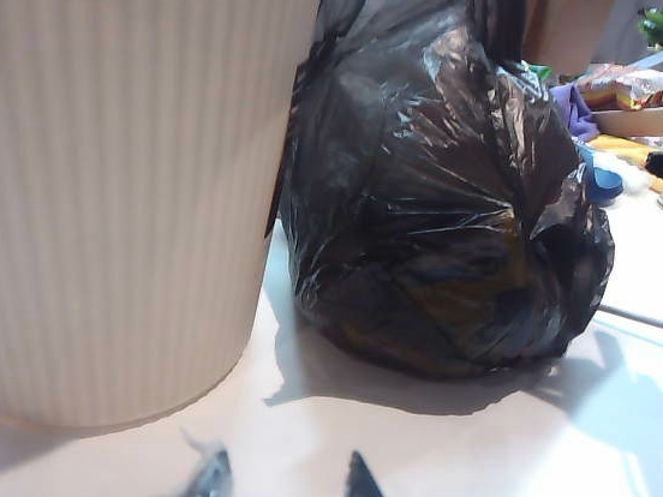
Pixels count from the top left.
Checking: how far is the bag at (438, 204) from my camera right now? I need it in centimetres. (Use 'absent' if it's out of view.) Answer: 31.9 cm
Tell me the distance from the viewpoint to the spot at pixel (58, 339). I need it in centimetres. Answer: 25.6 cm
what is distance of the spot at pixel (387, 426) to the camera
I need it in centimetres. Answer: 33.4 cm
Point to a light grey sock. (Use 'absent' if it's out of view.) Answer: absent
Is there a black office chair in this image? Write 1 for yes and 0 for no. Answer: 0
